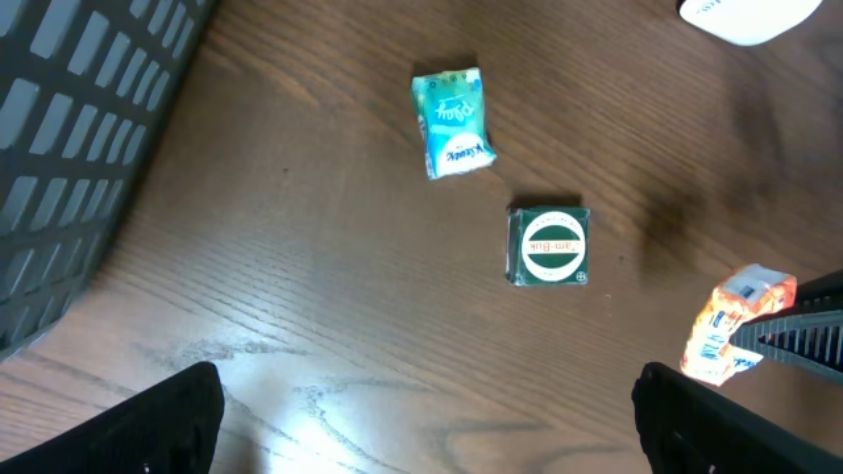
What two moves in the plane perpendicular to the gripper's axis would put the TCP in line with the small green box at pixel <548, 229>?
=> Go 10.0 centimeters to the right and 7.3 centimeters down.
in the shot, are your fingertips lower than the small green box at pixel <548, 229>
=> Yes.
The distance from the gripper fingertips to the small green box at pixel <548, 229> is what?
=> My estimate: 27.0 centimeters.
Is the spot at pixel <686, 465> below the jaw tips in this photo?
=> Yes.
